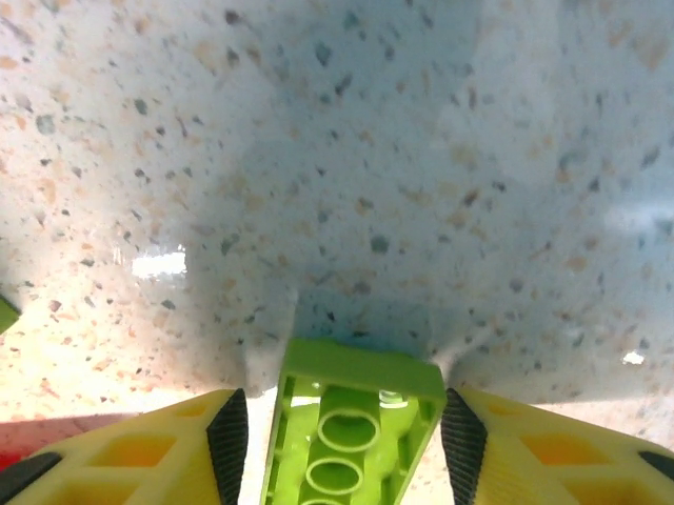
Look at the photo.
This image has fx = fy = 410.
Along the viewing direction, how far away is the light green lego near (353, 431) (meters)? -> 0.086
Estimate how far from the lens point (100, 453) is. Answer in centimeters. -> 6.4
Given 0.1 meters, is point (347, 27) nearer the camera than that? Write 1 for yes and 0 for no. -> 1
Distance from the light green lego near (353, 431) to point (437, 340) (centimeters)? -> 2.6
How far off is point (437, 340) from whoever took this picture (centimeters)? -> 8.7
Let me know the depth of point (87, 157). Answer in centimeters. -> 7.2
